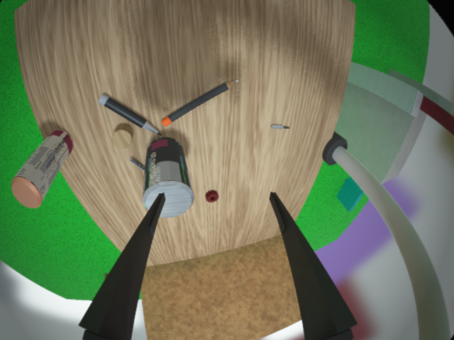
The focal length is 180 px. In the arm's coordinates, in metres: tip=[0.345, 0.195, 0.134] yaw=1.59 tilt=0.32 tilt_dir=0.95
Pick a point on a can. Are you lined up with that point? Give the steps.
Can: pixel (167, 177)
Going straight down, the gripper lands at: (188, 120)
Offset right in the picture: about -0.042 m
Offset up in the picture: about -0.021 m
Picture right, in the arm's axes = (cos(yaw), sin(yaw)) = (cos(1.59), sin(1.59)) = (-0.019, 1.000)
Picture up, in the arm's axes = (-sin(yaw), cos(yaw)) = (-1.000, -0.019)
Move = offset right * picture right + offset up * picture up = -0.042 * (-0.019, 1.000) + (-0.021) * (-1.000, -0.019) = (0.022, -0.042) m
Goal = tip + move = (0.345, 0.195) + (0.022, -0.042) = (0.367, 0.153) m
Distance to move = sqrt(0.022^2 + (-0.042)^2) = 0.047 m
Lined up (within 0.02 m)? 0.047 >= 0.02, so no
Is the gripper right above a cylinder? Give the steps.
Cylinder: pixel (122, 136)
Going straight down, the gripper lands at: (188, 120)
Offset right in the picture: about -0.106 m
Offset up in the picture: about 0.003 m
Picture right, in the arm's axes = (cos(yaw), sin(yaw)) = (cos(1.59), sin(1.59)) = (-0.019, 1.000)
Picture up, in the arm's axes = (-sin(yaw), cos(yaw)) = (-1.000, -0.019)
Move = offset right * picture right + offset up * picture up = -0.106 * (-0.019, 1.000) + 0.003 * (-1.000, -0.019) = (-0.001, -0.106) m
Goal = tip + move = (0.345, 0.195) + (-0.001, -0.106) = (0.344, 0.089) m
Distance to move = sqrt((-0.001)^2 + (-0.106)^2) = 0.106 m
Lined up (within 0.02 m)? 0.106 >= 0.02, so no
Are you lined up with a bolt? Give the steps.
Bolt: pixel (137, 164)
Going straight down, the gripper lands at: (188, 120)
Offset right in the picture: about -0.101 m
Offset up in the picture: about -0.060 m
Picture right, in the arm's axes = (cos(yaw), sin(yaw)) = (cos(1.59), sin(1.59)) = (-0.019, 1.000)
Picture up, in the arm's axes = (-sin(yaw), cos(yaw)) = (-1.000, -0.019)
Move = offset right * picture right + offset up * picture up = -0.101 * (-0.019, 1.000) + (-0.060) * (-1.000, -0.019) = (0.062, -0.100) m
Goal = tip + move = (0.345, 0.195) + (0.062, -0.100) = (0.407, 0.095) m
Distance to move = sqrt(0.062^2 + (-0.100)^2) = 0.118 m
Lined up (within 0.02 m)? 0.118 >= 0.02, so no
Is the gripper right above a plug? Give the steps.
Plug: pixel (278, 126)
Going straight down, the gripper lands at: (188, 120)
Offset right in the picture: about 0.171 m
Offset up in the picture: about -0.026 m
Picture right, in the arm's axes = (cos(yaw), sin(yaw)) = (cos(1.59), sin(1.59)) = (-0.019, 1.000)
Picture up, in the arm's axes = (-sin(yaw), cos(yaw)) = (-1.000, -0.019)
Move = offset right * picture right + offset up * picture up = 0.171 * (-0.019, 1.000) + (-0.026) * (-1.000, -0.019) = (0.023, 0.171) m
Goal = tip + move = (0.345, 0.195) + (0.023, 0.171) = (0.368, 0.366) m
Distance to move = sqrt(0.023^2 + 0.171^2) = 0.173 m
Lined up (within 0.02 m)? 0.173 >= 0.02, so no
